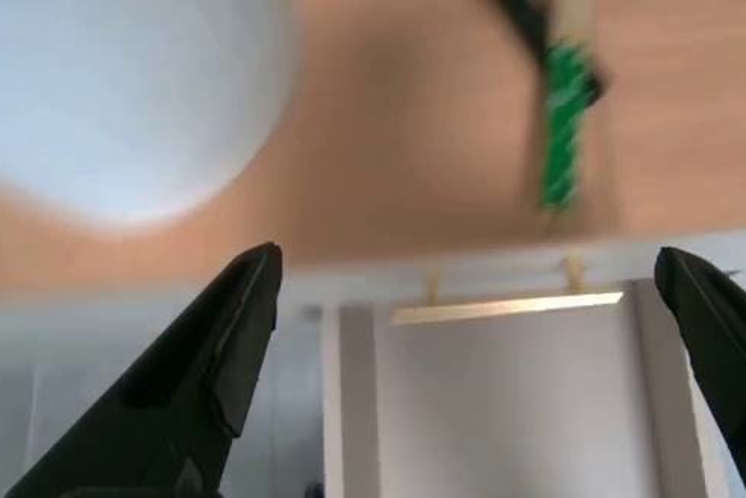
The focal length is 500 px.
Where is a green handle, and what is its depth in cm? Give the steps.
Pixel: (563, 137)
Edge pixels: (562, 207), (569, 43)
Apparent size = √((569 - 562)² + (207 - 43)²) = 164 px
Actual size ≈ 7.3 cm
Distance = focal length · actual size / apparent size = 500 · 7.3 / 164 = 22.3 cm
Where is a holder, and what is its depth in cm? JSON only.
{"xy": [120, 105], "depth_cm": 17.5}
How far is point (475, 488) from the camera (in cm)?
57.5
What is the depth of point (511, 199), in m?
0.21
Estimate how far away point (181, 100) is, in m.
0.19
